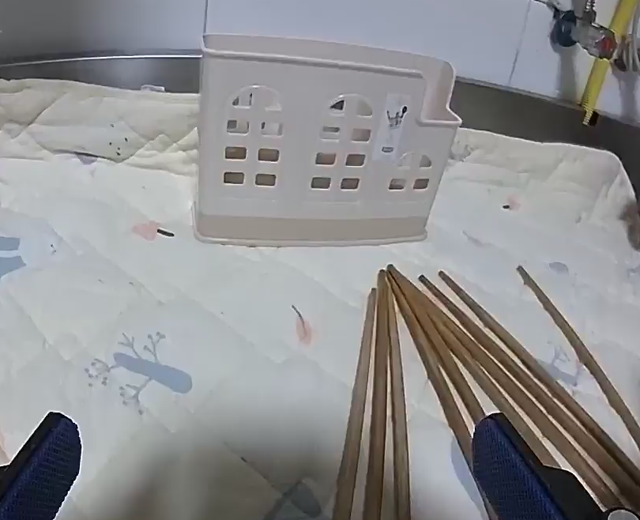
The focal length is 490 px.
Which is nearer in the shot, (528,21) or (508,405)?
(508,405)

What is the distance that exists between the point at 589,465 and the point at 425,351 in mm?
125

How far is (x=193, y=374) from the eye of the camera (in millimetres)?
249

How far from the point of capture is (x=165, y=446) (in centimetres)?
21.0

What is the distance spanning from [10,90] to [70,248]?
0.495ft

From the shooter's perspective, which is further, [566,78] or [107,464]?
[566,78]

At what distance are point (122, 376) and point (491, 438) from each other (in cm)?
20.0

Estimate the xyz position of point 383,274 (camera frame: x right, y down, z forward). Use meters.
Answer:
(0.045, 0.010, 0.346)

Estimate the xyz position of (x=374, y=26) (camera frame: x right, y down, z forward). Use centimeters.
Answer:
(5.5, -22.1, 42.2)

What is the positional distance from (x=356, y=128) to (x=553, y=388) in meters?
0.214

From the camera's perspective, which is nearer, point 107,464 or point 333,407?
point 107,464

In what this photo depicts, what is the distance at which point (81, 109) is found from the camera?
0.347m

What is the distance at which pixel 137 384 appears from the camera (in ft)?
0.773

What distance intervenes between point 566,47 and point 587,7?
0.066 m

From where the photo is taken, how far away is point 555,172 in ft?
1.707

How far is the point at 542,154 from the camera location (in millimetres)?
512

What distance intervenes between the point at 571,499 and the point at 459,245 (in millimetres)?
350

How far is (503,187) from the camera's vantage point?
501 millimetres

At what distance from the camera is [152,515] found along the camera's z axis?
0.589ft

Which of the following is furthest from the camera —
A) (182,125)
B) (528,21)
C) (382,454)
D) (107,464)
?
(528,21)

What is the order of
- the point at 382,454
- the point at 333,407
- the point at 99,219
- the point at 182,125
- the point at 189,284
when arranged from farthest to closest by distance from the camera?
1. the point at 182,125
2. the point at 99,219
3. the point at 189,284
4. the point at 333,407
5. the point at 382,454

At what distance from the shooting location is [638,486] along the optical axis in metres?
0.222

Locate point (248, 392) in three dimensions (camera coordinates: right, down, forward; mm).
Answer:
(-37, 70, 248)
